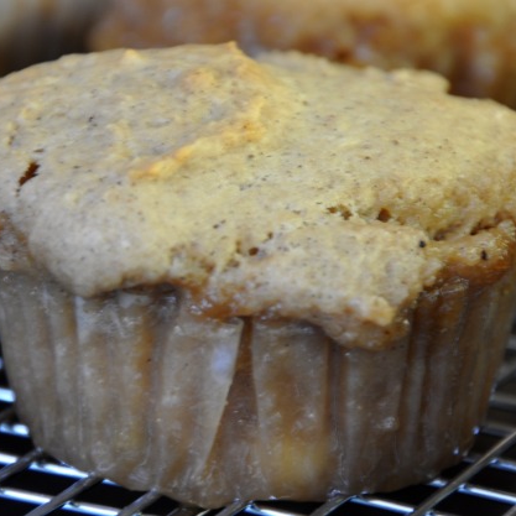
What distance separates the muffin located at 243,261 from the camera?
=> Roughly 0.216m.
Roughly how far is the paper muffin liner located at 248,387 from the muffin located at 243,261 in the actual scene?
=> Roughly 0.018m.
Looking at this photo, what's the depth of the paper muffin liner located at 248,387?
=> Roughly 0.226m.
